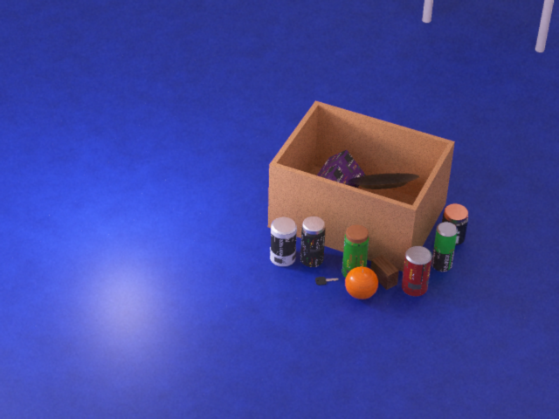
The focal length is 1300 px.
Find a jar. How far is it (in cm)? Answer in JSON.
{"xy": [355, 248], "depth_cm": 326.7}
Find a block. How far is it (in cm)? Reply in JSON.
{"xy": [384, 271], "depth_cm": 330.4}
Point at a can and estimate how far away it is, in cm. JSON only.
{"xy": [417, 271], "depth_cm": 324.7}
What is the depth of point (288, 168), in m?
3.337
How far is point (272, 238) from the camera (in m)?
3.336
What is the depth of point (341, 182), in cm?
346.0
